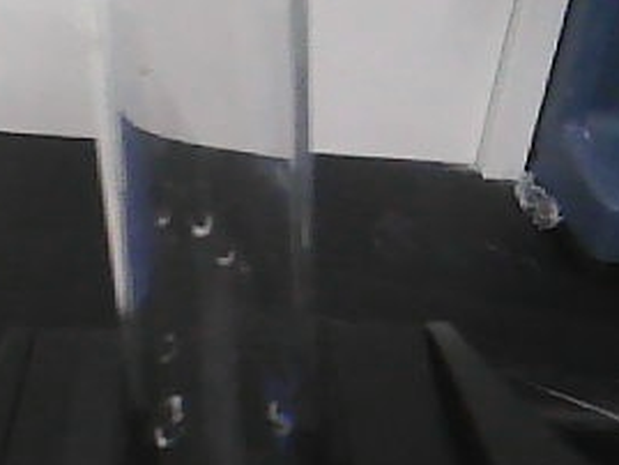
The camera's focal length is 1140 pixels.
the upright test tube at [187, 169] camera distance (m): 0.096
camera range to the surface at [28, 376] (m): 0.105
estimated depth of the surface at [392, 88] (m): 0.655
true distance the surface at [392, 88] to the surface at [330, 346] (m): 0.557
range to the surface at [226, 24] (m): 0.092
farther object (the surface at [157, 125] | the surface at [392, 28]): surface at [392, 28]
